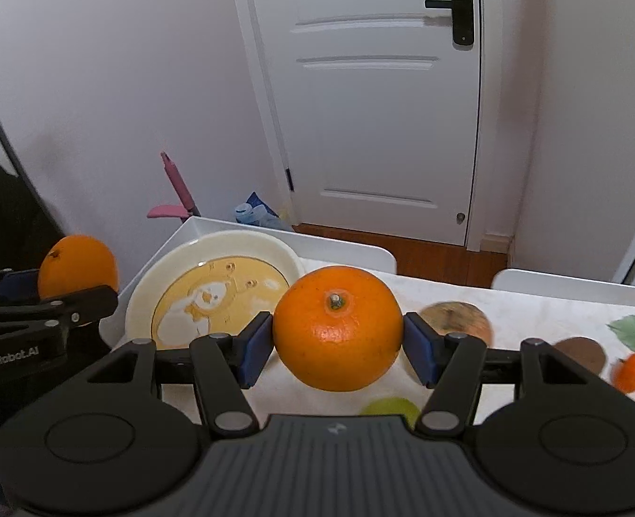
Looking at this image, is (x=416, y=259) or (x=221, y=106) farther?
(x=416, y=259)

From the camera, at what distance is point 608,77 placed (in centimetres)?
33.3

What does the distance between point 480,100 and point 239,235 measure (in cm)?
94.2

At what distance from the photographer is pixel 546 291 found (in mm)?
304

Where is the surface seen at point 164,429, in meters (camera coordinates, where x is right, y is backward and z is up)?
(-0.028, -0.054, -0.031)

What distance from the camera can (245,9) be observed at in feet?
3.299

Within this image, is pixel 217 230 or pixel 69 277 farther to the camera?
pixel 217 230

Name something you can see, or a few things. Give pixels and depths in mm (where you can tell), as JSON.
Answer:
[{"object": "small orange fruit", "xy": [633, 370]}, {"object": "plate", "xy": [165, 275], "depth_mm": 401}, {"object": "white tray", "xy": [174, 238], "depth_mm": 427}, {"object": "brown fruit", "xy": [578, 353]}]

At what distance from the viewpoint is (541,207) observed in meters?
0.826

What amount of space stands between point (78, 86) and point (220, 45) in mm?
570

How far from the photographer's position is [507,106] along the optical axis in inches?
36.57

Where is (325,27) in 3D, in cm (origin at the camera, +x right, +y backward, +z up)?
(1.9, -98.6, 76.0)

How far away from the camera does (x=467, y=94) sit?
96.4cm

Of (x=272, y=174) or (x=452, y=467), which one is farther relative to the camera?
(x=272, y=174)

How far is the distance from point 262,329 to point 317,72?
1201 mm

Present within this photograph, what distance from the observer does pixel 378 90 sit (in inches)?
42.62

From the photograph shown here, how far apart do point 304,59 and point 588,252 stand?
3.521ft

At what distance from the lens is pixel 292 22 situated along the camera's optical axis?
1007 mm
